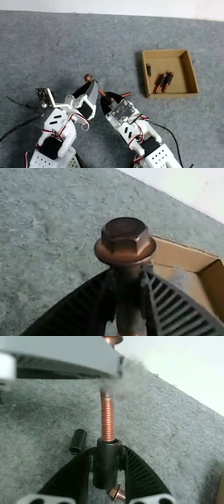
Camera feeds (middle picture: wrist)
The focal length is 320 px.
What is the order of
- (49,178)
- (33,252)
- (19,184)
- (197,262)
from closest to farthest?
(33,252) < (19,184) < (49,178) < (197,262)

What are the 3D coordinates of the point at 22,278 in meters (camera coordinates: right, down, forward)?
(-0.073, 0.021, 0.275)

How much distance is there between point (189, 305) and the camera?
10.3 cm

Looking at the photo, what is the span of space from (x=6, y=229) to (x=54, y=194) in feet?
0.30

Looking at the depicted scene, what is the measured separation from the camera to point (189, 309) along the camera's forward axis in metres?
0.10

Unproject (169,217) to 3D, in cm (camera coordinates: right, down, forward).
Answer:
(9.2, -5.5, 50.8)

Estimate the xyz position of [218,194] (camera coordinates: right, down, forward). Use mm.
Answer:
(207, -111, 610)

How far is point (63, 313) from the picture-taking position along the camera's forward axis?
0.348 ft

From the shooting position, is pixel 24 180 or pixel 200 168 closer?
pixel 24 180

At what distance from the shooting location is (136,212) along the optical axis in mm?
457

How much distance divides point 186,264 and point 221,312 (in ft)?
0.26

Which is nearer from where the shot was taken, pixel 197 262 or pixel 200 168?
pixel 197 262

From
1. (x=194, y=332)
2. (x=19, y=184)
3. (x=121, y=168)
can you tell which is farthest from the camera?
(x=121, y=168)

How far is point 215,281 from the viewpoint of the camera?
43.6 centimetres

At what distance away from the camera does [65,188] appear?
0.39m

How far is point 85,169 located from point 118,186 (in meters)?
0.06

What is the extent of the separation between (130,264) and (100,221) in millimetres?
286

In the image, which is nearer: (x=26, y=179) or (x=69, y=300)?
(x=69, y=300)

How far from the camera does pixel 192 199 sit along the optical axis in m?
0.61

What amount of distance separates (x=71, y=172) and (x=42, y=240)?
14.1 centimetres

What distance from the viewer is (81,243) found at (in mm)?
345

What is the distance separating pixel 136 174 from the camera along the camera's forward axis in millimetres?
535
